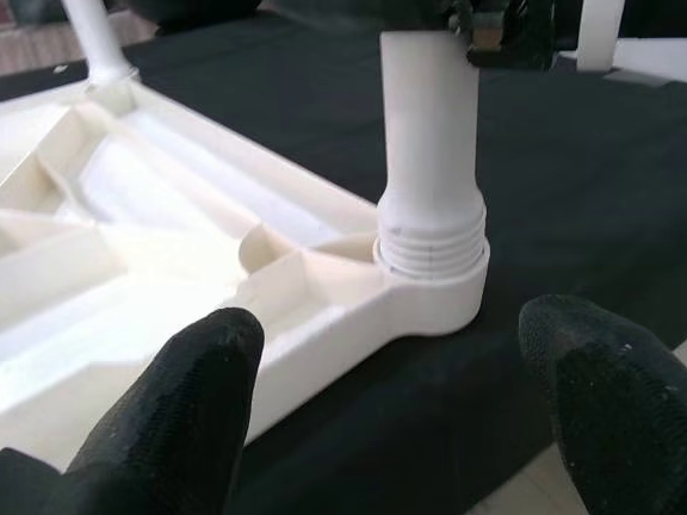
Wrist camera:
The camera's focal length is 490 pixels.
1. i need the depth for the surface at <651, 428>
About 6.3 centimetres.
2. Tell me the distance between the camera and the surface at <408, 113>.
Maybe 19.1 centimetres.
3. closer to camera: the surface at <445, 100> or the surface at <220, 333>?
Pretty sure it's the surface at <220, 333>.
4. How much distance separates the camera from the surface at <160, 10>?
Roughly 92.8 centimetres.
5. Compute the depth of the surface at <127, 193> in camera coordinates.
I'd estimate 33.7 centimetres.
